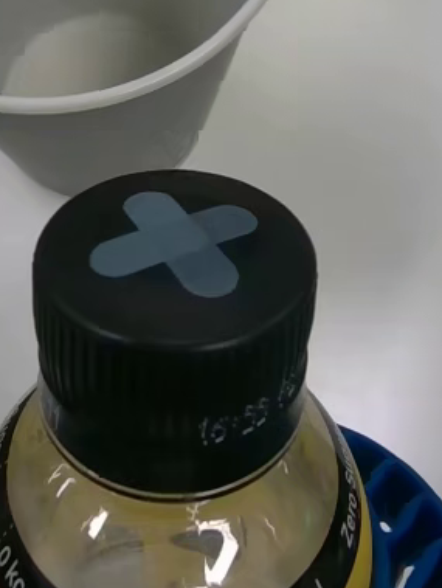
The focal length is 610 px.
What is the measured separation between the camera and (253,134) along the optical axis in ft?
1.500

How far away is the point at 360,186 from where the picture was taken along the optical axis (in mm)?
460

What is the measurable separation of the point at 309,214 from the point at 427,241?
8.9cm

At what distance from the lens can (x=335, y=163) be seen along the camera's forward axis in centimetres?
46.1

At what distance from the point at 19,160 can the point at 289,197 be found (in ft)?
0.678

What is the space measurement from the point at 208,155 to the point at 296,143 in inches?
2.68

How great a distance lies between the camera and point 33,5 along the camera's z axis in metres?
0.426

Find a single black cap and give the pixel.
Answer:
(176, 315)

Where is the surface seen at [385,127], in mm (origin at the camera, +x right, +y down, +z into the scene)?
(126, -128, 468)

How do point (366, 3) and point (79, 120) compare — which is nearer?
point (79, 120)

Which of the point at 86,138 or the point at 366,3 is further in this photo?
the point at 366,3

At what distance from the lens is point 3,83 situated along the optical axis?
17.33 inches

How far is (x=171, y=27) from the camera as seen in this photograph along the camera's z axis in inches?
17.50

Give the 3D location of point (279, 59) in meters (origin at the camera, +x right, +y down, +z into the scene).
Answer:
(0.047, -0.183, 0.467)

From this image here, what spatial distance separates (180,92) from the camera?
246 mm

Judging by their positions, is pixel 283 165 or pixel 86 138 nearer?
pixel 86 138

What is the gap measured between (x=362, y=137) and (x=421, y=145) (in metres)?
0.045

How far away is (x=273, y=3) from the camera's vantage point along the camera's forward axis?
472mm
